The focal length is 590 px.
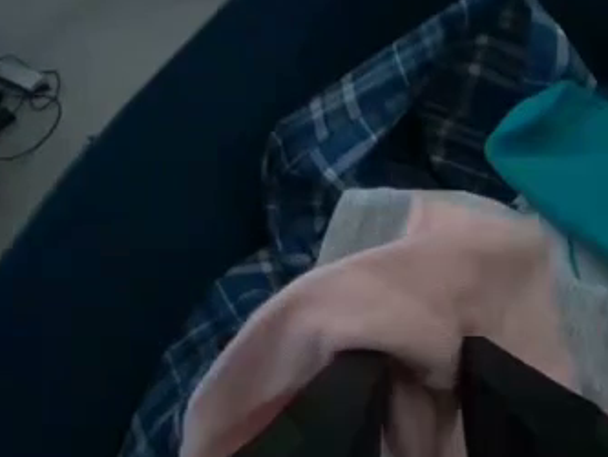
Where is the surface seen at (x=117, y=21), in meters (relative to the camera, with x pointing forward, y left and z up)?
(2.401, 0.706, 0.793)

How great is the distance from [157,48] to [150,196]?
2.10m

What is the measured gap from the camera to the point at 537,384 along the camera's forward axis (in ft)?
0.26

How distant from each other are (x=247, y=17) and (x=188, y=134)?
0.06 m

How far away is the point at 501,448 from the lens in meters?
0.08

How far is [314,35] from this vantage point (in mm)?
307

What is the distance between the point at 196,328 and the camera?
0.905ft

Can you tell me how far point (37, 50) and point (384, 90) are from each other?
98.46 inches

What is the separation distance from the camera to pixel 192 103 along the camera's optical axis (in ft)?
0.92

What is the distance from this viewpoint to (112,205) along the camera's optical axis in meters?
0.26

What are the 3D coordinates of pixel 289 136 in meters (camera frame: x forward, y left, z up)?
(0.281, 0.006, 0.043)

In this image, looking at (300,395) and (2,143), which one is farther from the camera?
(2,143)

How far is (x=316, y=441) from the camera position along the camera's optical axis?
65 mm

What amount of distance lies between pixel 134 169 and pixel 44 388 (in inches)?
3.81

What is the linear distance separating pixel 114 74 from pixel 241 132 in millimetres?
2080

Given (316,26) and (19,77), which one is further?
(19,77)

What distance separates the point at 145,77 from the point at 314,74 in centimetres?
196.6

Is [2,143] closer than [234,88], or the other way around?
[234,88]

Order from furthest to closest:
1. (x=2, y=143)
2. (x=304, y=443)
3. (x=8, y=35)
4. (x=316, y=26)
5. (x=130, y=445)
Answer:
(x=8, y=35) → (x=2, y=143) → (x=316, y=26) → (x=130, y=445) → (x=304, y=443)

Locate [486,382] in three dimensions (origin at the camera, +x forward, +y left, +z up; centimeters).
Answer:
(8.3, -2.7, -2.3)

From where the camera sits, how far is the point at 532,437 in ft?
0.22

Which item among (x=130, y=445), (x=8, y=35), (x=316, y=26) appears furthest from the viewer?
(x=8, y=35)

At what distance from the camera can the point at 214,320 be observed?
275 millimetres
